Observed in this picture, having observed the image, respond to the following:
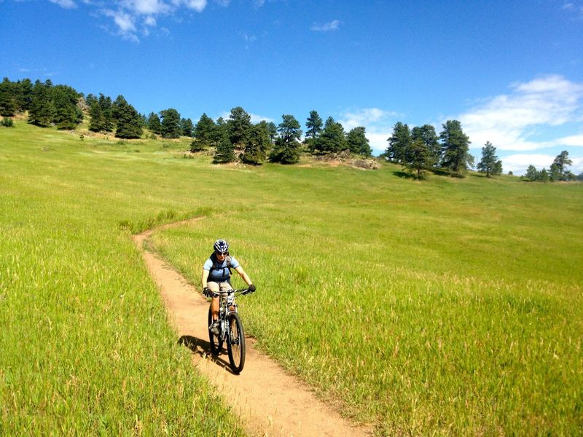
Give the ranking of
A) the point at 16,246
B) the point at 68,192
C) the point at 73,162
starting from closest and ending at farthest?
the point at 16,246
the point at 68,192
the point at 73,162

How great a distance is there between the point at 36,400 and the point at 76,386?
470 mm

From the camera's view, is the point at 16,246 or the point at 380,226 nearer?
the point at 16,246

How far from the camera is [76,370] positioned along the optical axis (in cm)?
507

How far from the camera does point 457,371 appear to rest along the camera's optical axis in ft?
19.7

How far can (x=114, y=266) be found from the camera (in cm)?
1133

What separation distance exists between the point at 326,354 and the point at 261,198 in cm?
5486

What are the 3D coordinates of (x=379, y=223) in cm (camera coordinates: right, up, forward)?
(1148, -71, 4206)

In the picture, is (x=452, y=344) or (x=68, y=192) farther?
(x=68, y=192)

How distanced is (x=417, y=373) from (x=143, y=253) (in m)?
15.6

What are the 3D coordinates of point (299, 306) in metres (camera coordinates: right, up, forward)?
(0.25, -2.59, 9.43)

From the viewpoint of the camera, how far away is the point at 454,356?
637 centimetres

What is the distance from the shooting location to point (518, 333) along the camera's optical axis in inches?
283

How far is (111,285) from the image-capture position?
9336 mm

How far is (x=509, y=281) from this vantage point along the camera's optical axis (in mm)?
19047

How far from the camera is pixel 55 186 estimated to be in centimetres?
3731

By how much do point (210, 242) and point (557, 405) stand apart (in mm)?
18482

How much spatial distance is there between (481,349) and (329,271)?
7857 millimetres

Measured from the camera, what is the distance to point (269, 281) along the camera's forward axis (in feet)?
40.2

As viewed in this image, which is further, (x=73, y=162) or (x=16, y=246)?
(x=73, y=162)

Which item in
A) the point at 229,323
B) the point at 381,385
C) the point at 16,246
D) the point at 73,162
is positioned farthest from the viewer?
the point at 73,162

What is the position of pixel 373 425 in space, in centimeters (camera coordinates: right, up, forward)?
(129, -326, 506)

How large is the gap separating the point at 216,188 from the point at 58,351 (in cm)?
6142
